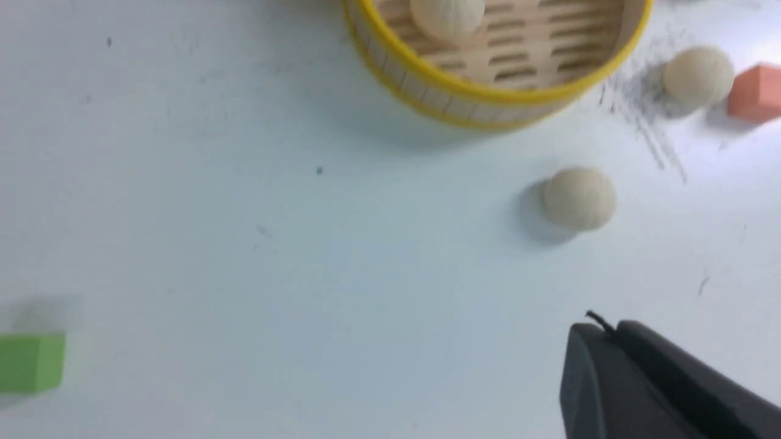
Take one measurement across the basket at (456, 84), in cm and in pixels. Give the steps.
Actual span ≈ 18.0 cm
Opposite edges: (367, 64), (620, 64)
Span in the image = 620 - 367 = 253 px
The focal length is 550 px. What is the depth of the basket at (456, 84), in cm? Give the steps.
Distance from the camera = focal length × actual span / span in the image = 550 × 18.0 / 253 = 39.1 cm
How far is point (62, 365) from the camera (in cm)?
36.9
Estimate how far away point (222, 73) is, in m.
0.415
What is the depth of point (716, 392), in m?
0.092
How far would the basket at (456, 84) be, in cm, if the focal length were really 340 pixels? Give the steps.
Distance from the camera = focal length × actual span / span in the image = 340 × 18.0 / 253 = 24.2 cm
